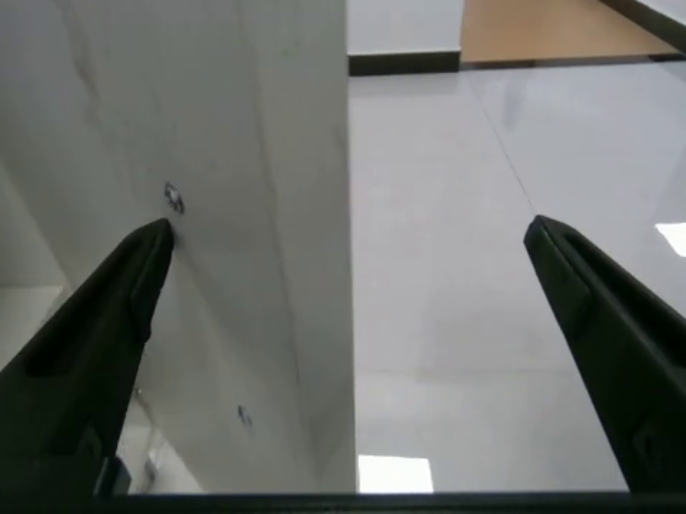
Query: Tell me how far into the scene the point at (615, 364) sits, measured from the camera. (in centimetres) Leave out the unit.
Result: 9.2
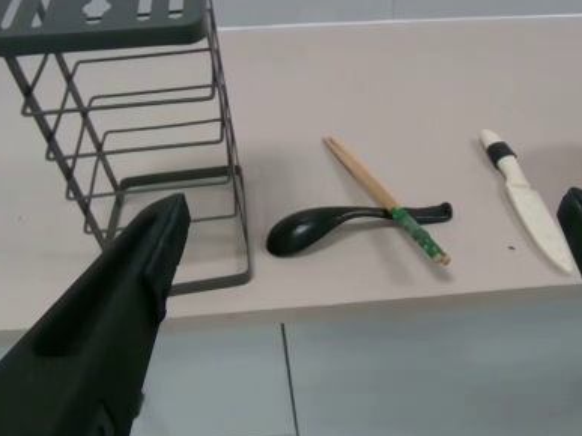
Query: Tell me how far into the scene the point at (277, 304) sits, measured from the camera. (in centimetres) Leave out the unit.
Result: 36.3
